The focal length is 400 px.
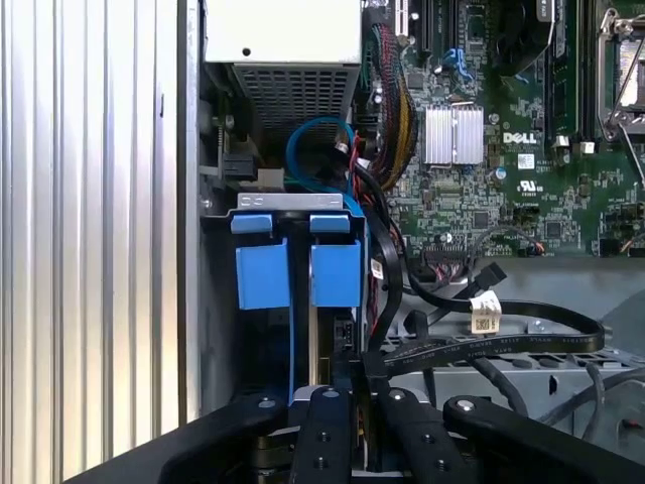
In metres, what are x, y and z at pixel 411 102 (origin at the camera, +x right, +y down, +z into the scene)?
(0.051, -0.083, 0.229)

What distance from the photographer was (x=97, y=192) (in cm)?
31.5

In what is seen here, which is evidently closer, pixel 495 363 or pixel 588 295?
pixel 495 363

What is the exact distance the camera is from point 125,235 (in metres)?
0.32

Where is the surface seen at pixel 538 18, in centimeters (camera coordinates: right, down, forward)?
(12.7, -13.4, 23.2)

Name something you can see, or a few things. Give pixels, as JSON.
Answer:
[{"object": "black disk wire", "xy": [504, 344]}]

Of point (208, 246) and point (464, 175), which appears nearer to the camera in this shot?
point (208, 246)

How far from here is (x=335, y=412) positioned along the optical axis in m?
0.10

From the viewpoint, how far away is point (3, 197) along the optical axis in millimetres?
312

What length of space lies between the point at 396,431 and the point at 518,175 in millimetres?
266

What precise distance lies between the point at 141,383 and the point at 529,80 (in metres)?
0.39

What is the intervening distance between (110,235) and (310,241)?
21.9 cm

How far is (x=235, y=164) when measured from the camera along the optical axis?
0.18 meters

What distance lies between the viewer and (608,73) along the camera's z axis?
0.996ft

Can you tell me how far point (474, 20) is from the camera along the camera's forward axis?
30.1 cm

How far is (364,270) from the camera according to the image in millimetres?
174

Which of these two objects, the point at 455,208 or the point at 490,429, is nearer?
the point at 490,429

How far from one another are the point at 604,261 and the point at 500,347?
0.626 ft
